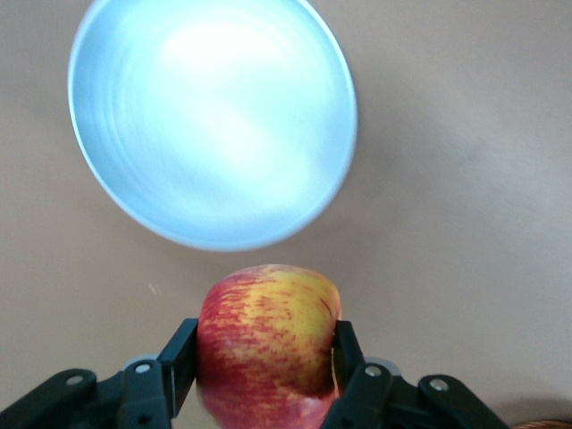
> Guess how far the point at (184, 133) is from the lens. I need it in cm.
approx. 26.4 centimeters
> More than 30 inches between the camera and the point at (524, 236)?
no
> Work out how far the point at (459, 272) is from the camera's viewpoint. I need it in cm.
approx. 33.0 centimeters
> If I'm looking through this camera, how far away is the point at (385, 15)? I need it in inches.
approx. 9.2 inches
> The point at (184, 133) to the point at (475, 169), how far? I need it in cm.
approx. 23.5 centimeters
